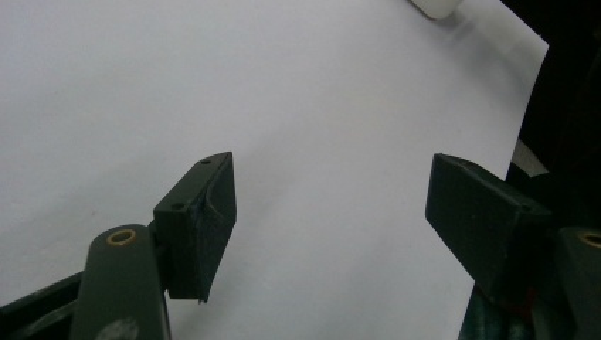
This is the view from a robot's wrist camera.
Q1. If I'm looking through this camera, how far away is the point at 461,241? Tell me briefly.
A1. Around 9.0 cm.

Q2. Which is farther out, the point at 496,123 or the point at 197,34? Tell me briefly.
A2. The point at 496,123.

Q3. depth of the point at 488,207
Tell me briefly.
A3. Looks like 7.9 cm.

